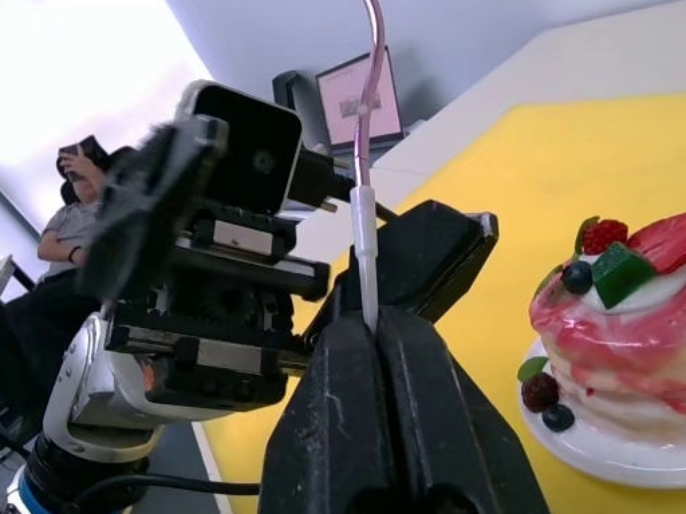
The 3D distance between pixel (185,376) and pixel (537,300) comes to 175 millimetres.
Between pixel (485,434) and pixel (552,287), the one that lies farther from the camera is pixel (552,287).
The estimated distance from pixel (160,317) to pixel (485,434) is 108 millimetres.
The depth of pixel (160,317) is 148 millimetres.
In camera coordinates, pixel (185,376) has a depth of 146 millimetres.
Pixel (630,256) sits 210 millimetres from the camera.
